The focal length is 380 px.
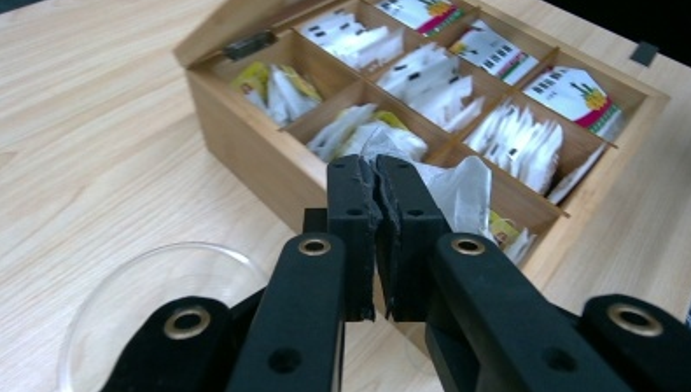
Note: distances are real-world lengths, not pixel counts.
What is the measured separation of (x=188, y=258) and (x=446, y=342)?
11.7 centimetres

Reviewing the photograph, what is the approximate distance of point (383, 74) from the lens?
0.800 ft

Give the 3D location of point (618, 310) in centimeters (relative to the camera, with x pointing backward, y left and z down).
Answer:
(-6.1, -4.4, 1.9)

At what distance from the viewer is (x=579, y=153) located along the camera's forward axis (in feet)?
0.784

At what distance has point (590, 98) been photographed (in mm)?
263

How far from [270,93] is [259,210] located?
80mm

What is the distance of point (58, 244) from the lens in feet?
0.777

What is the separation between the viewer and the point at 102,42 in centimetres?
35.2

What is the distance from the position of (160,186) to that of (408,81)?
18.6 cm

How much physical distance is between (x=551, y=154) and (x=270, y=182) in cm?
17.4

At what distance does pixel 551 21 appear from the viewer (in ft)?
1.463

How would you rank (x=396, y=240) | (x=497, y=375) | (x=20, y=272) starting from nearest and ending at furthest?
(x=497, y=375) → (x=396, y=240) → (x=20, y=272)

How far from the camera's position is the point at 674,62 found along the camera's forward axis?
42.3 centimetres

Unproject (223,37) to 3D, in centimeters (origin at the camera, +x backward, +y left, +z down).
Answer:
(-20.1, 6.5, -8.4)

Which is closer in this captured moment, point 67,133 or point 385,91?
point 385,91

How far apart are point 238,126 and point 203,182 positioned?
71 millimetres

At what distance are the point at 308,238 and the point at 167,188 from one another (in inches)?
8.78

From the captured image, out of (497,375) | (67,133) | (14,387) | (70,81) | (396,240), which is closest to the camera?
(497,375)

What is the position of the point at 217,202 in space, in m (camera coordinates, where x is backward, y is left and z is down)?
(-0.265, 0.090, 0.004)

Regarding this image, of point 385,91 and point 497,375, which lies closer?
point 497,375

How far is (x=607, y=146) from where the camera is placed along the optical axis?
227 mm

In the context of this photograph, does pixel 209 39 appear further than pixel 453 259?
Yes

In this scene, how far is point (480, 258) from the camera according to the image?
74 millimetres
